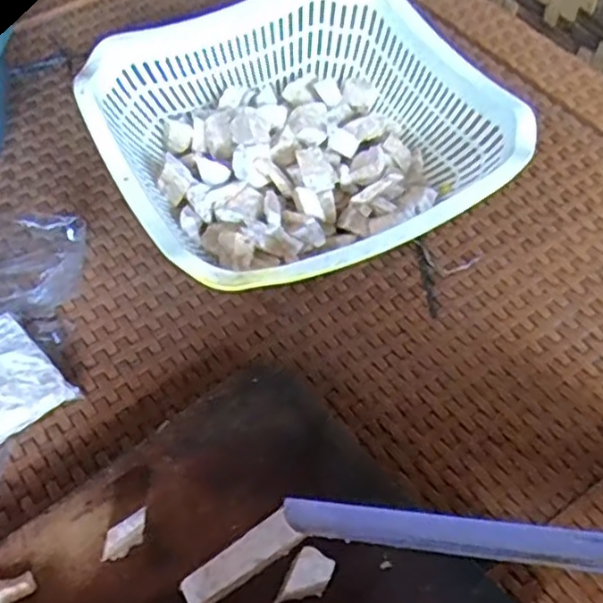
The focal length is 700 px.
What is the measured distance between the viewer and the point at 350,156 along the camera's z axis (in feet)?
1.828

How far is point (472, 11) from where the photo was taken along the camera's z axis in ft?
2.371

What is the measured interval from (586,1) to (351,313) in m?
0.531

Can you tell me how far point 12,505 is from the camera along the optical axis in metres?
0.442

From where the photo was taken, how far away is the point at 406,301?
0.532m

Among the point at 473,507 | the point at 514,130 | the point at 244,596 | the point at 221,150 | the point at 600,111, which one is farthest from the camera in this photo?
the point at 600,111

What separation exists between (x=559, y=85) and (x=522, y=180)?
13.0cm

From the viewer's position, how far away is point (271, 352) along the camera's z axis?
1.661 feet

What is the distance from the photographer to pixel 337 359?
504mm

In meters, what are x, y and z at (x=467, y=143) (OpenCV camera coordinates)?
(0.130, -0.123, 0.557)

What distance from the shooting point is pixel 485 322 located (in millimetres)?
519

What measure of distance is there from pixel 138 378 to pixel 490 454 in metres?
0.249

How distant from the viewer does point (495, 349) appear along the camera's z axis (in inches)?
19.91

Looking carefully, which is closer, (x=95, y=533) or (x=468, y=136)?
(x=95, y=533)

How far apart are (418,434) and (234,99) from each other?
32.2cm

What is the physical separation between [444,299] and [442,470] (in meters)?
0.136

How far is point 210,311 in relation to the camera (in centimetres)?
52.6

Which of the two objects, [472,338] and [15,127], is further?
[15,127]

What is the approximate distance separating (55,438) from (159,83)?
304 mm

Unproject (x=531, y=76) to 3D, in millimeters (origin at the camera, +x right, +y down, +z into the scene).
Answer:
(216, -211, 674)

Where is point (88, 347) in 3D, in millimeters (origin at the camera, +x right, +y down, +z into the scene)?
(-157, 34, 510)

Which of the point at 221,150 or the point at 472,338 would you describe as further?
the point at 221,150

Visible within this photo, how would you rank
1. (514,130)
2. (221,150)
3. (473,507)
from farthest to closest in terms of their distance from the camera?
(221,150)
(514,130)
(473,507)
